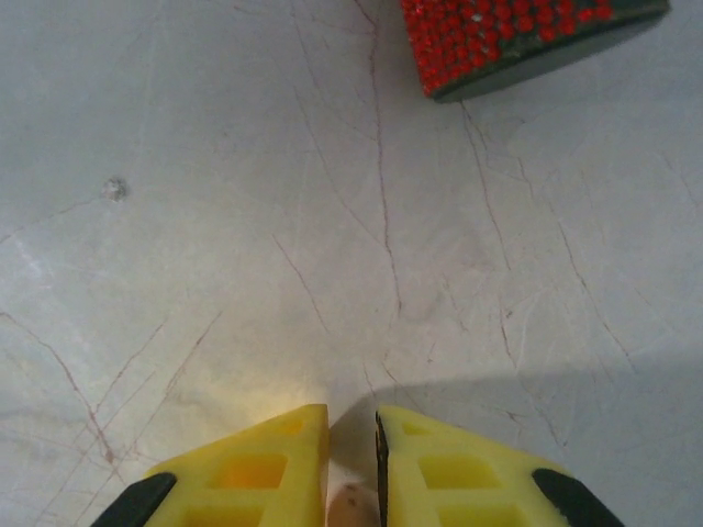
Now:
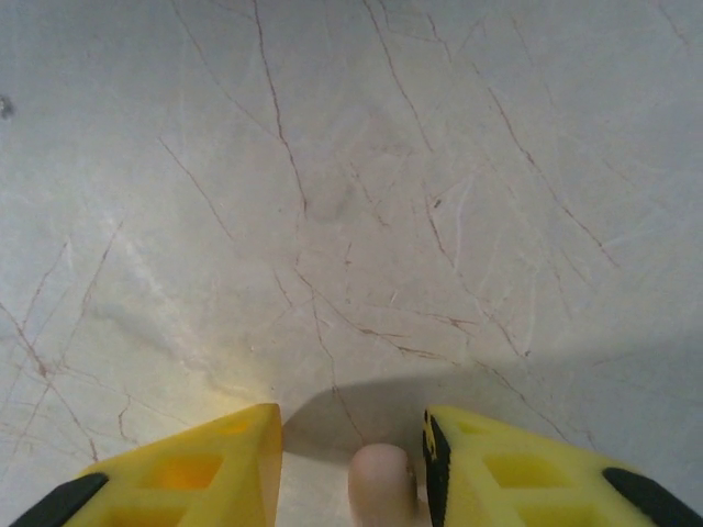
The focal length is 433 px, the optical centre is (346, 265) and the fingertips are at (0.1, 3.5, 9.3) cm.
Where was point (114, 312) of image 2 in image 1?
[200, 398]
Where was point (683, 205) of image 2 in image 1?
[687, 327]
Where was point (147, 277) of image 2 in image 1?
[240, 365]
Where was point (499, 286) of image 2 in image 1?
[549, 385]
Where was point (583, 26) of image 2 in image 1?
[630, 184]
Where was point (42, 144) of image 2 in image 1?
[151, 228]
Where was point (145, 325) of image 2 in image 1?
[230, 412]
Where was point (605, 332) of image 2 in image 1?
[625, 426]
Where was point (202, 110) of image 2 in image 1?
[318, 214]
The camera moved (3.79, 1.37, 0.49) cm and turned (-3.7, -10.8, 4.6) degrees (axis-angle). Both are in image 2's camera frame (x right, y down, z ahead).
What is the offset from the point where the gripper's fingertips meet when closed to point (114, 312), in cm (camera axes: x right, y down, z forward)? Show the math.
Same point in image 1: (200, 398)
Lens distortion: small
Without the rotation = (200, 398) rotated by (3.7, 10.8, -4.6) degrees = (297, 371)
Parallax in x = 297 - 114 = 183 px
Pixels from centre = 297 - 346 = -49 px
Depth = (focal length × move right - pixels from centre × move ahead) / parallax = (433 × 3.79 - (-49) × 0.49) / 183 = (1641.07 - (-24.01)) / 183 = 1665.08 / 183 = 9.1 cm
Right of the camera = (x - centre x) × depth / focal length = (114 - 346) × 9.1 / 433 = -4.9 cm
Down from the camera = (y - centre y) × depth / focal length = (312 - 265) × 9.1 / 433 = 1.0 cm
From the fingertips = (right, down, depth) - fingertips = (-4.9, 1.0, 9.1) - (0.1, 3.5, 9.3) = (-5.0, -2.5, -0.2) cm
Between the fingers? no
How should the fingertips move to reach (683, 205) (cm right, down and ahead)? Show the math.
Same point in image 1: (687, 327)
Lens distortion: small
Without the rotation = (687, 327) rotated by (3.7, 10.8, -4.6) degrees = (845, 272)
Parallax in x = 845 - 683 = 162 px
Pixels from centre = 845 - 346 = 499 px
Depth = (focal length × move right - pixels from centre × move ahead) / parallax = (433 × 3.79 - 499 × 0.49) / 162 = (1641.07 - 244.51) / 162 = 1396.56 / 162 = 8.6 cm
Right of the camera = (x - centre x) × depth / focal length = (683 - 346) × 8.6 / 433 = 6.7 cm
Down from the camera = (y - centre y) × depth / focal length = (205 - 265) × 8.6 / 433 = -1.2 cm
From the fingertips = (right, down, depth) - fingertips = (6.7, -1.2, 8.6) - (0.1, 3.5, 9.3) = (6.6, -4.7, -0.7) cm
Between the fingers? no
